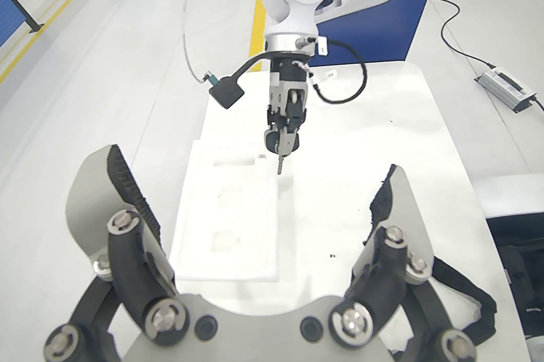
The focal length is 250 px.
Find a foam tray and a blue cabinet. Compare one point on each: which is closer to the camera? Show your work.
Foam tray: at (235, 209), depth ≈ 49.7 cm
Blue cabinet: at (373, 27), depth ≈ 68.1 cm
Comparison: 49.7 < 68.1
Closer to the camera: foam tray
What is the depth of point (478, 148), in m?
1.16
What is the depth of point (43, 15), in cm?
275.6
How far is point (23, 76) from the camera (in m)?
2.13
